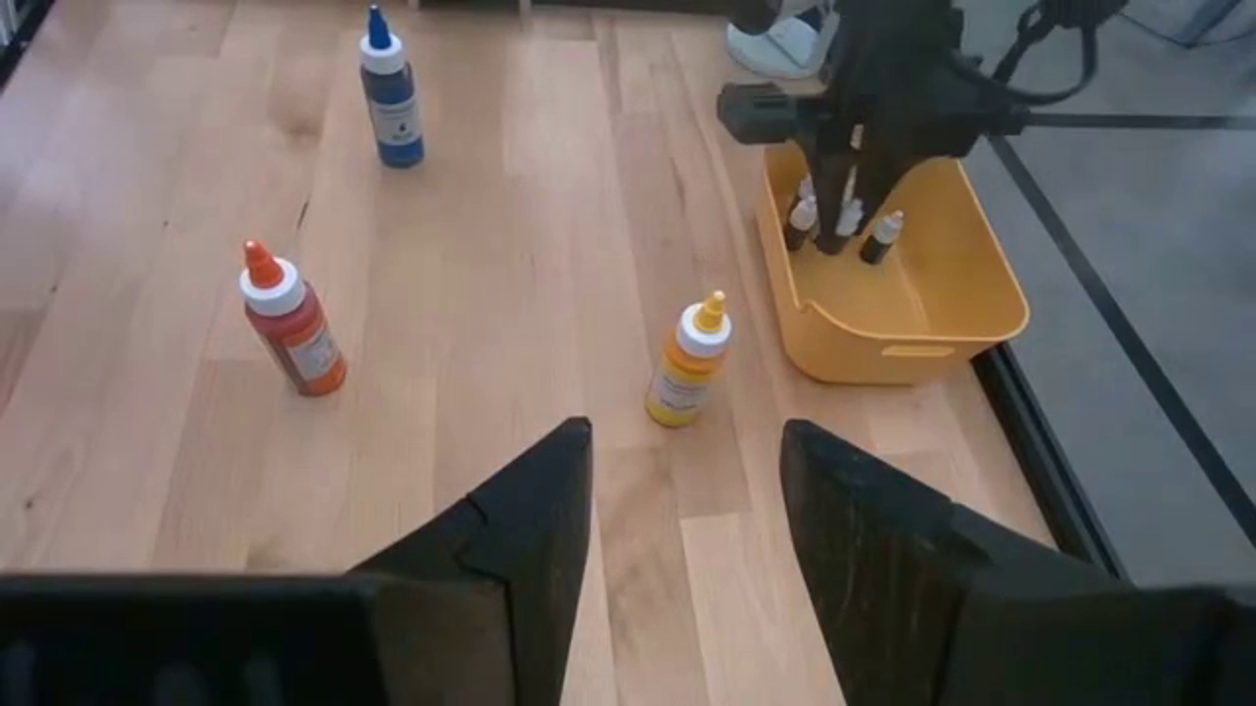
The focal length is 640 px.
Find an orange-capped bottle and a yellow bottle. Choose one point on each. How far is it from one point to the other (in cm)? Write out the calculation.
Orange-capped bottle: pixel (281, 301), depth ≈ 31.5 cm
Yellow bottle: pixel (691, 361), depth ≈ 34.5 cm
Gap in the image plane ≈ 20.9 cm
Depth gap = 34.5 − 31.5 = 3.0 cm
Distance = √(gap in the image plane² + depth gap²) = √(20.9² + 3.0²) = 21.1 cm
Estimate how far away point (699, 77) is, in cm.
61.2
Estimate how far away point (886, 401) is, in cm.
44.1
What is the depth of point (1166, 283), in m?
1.79
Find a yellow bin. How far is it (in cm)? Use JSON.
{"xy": [888, 346], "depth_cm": 38.4}
